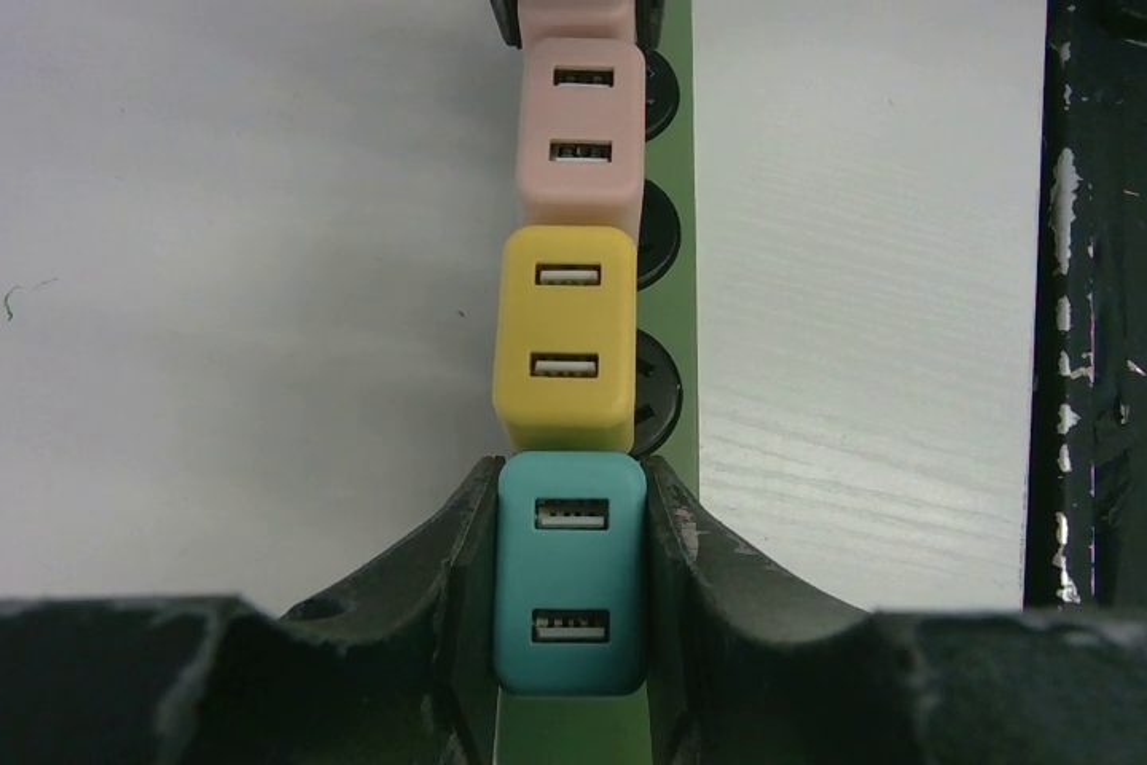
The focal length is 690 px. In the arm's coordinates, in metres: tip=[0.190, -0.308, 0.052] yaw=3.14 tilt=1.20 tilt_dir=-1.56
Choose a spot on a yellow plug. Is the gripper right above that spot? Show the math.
Yellow plug: at (564, 338)
Going straight down, the gripper lands at: (575, 470)
Error right in the picture ≈ 0.000 m
Error up in the picture ≈ 0.018 m
Picture right, in the arm's axes = (cos(yaw), sin(yaw)) = (cos(3.14), sin(3.14)) = (-1.000, 0.002)
Picture up, in the arm's axes = (-sin(yaw), cos(yaw)) = (-0.002, -1.000)
Move = error right × picture right + error up × picture up = 0.000 × (-1.000, 0.002) + 0.018 × (-0.002, -1.000) = (0.000, -0.018) m
New position = tip + move = (0.190, -0.308) + (0.000, -0.018) = (0.190, -0.326) m
Distance to move = √(0.000² + (-0.018)²) = 0.018 m
Lined up (within 0.02 m)? 0.018 < 0.02, so yes
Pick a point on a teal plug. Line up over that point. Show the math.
Teal plug: at (567, 571)
Going straight down, the gripper lands at: (575, 470)
Error right in the picture ≈ 0.000 m
Error up in the picture ≈ -0.022 m
Picture right, in the arm's axes = (cos(yaw), sin(yaw)) = (cos(3.14), sin(3.14)) = (-1.000, 0.002)
Picture up, in the arm's axes = (-sin(yaw), cos(yaw)) = (-0.002, -1.000)
Move = error right × picture right + error up × picture up = 0.000 × (-1.000, 0.002) + (-0.022) × (-0.002, -1.000) = (0.000, 0.022) m
New position = tip + move = (0.190, -0.308) + (0.000, 0.022) = (0.190, -0.286) m
Distance to move = √(0.000² + 0.022²) = 0.022 m
Lined up already (within 0.02 m)? 0.022 ≥ 0.02, so no
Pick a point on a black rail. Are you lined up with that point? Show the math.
Black rail: at (1143, 319)
Going straight down, the gripper lands at: (575, 470)
Error right in the picture ≈ 0.174 m
Error up in the picture ≈ 0.055 m
Picture right, in the arm's axes = (cos(yaw), sin(yaw)) = (cos(3.14), sin(3.14)) = (-1.000, 0.002)
Picture up, in the arm's axes = (-sin(yaw), cos(yaw)) = (-0.002, -1.000)
Move = error right × picture right + error up × picture up = 0.174 × (-1.000, 0.002) + 0.055 × (-0.002, -1.000) = (-0.174, -0.055) m
New position = tip + move = (0.190, -0.308) + (-0.174, -0.055) = (0.016, -0.363) m
Distance to move = √((-0.174)² + (-0.055)²) = 0.182 m
Lined up (within 0.02 m)? 0.182 ≥ 0.02, so no
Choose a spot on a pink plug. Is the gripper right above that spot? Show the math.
Pink plug: at (580, 131)
Going straight down, the gripper lands at: (575, 470)
Error right in the picture ≈ 0.003 m
Error up in the picture ≈ 0.061 m
Picture right, in the arm's axes = (cos(yaw), sin(yaw)) = (cos(3.14), sin(3.14)) = (-1.000, 0.002)
Picture up, in the arm's axes = (-sin(yaw), cos(yaw)) = (-0.002, -1.000)
Move = error right × picture right + error up × picture up = 0.003 × (-1.000, 0.002) + 0.061 × (-0.002, -1.000) = (-0.003, -0.061) m
New position = tip + move = (0.190, -0.308) + (-0.003, -0.061) = (0.187, -0.369) m
Distance to move = √((-0.003)² + (-0.061)²) = 0.061 m
Lined up (within 0.02 m)? 0.061 ≥ 0.02, so no
